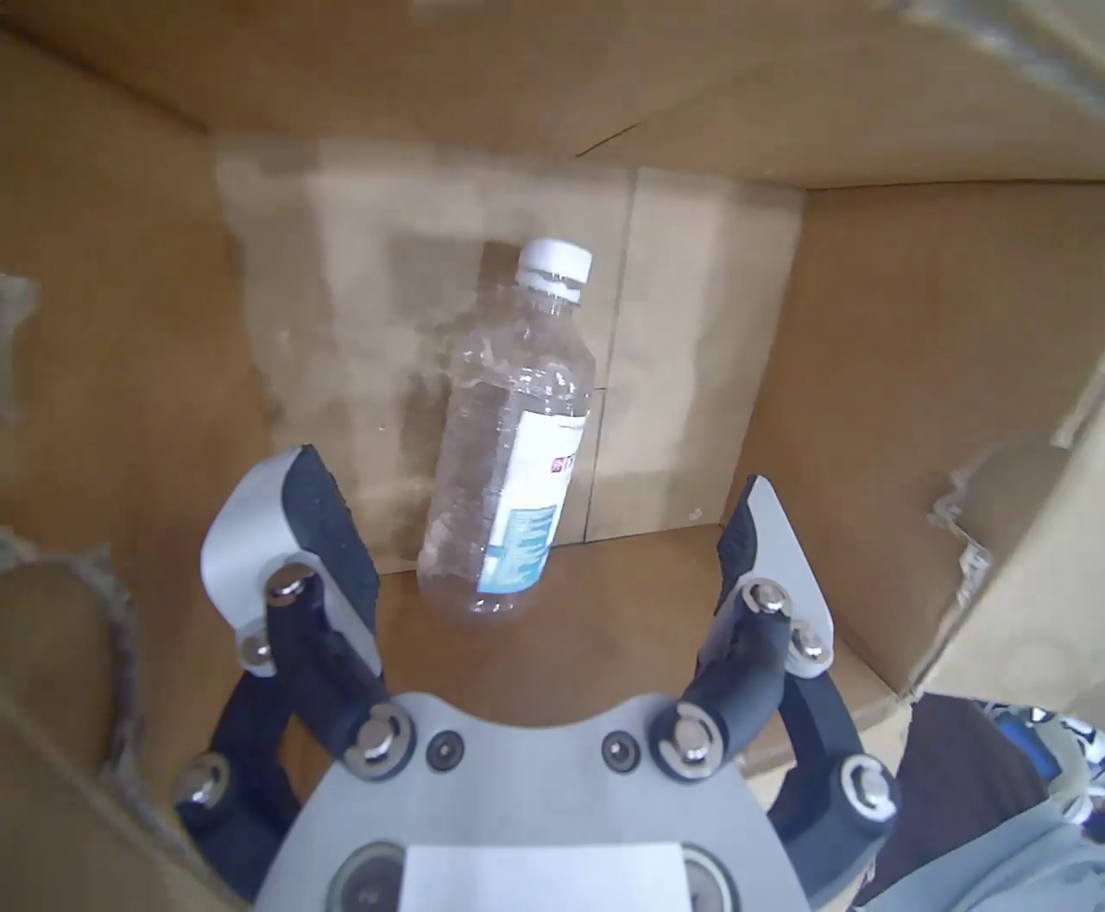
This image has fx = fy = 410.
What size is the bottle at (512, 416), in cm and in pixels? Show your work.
Physical span: about 16.7 cm
Endpoints: (486, 613), (537, 240)
Span in pixels = sqrt((537 - 486)^2 + (613 - 240)^2) = 376 px
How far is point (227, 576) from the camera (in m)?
0.083
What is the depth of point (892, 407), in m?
0.192
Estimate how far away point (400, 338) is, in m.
0.202
